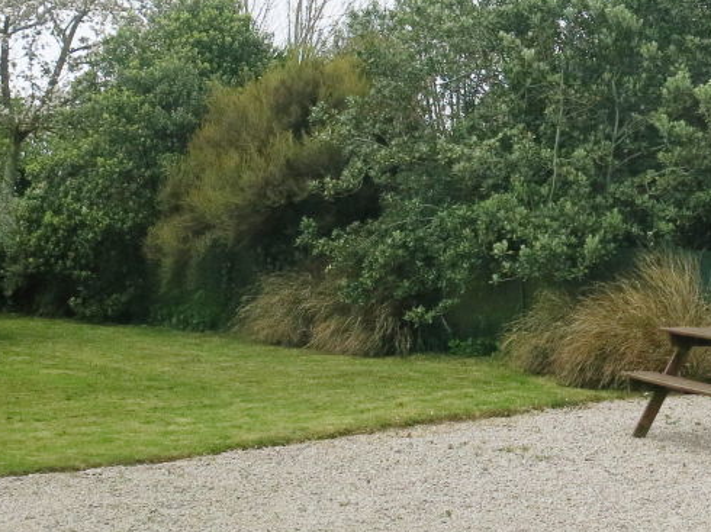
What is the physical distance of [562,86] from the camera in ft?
44.7

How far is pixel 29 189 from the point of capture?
814 inches

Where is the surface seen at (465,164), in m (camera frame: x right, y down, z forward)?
(1.01, -0.94, 13.78)

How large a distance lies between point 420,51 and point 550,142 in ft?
5.49

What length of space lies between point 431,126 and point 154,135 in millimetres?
5042

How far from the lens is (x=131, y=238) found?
1953cm

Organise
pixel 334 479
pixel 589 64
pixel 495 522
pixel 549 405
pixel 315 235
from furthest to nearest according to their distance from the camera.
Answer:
pixel 315 235, pixel 589 64, pixel 549 405, pixel 334 479, pixel 495 522

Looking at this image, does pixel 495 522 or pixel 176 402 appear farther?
pixel 176 402

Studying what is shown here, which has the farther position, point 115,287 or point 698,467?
point 115,287

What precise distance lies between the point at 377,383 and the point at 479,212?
79.2 inches

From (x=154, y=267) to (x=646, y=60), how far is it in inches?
331

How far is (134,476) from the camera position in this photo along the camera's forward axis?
26.9 feet

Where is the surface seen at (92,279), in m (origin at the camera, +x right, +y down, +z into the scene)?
(-3.37, 0.15, 20.05)

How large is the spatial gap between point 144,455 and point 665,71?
6944 mm

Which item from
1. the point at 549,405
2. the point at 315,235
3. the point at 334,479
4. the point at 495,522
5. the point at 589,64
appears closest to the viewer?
the point at 495,522

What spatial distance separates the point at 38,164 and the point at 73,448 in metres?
11.4

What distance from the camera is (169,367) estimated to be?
14114mm

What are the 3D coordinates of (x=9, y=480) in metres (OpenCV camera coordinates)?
(-1.76, 1.10, 8.08)

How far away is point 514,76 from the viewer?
45.2 ft

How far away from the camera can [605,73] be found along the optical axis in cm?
1365

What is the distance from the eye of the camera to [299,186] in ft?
53.5

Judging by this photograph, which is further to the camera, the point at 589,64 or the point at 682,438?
the point at 589,64

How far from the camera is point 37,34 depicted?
79.9ft
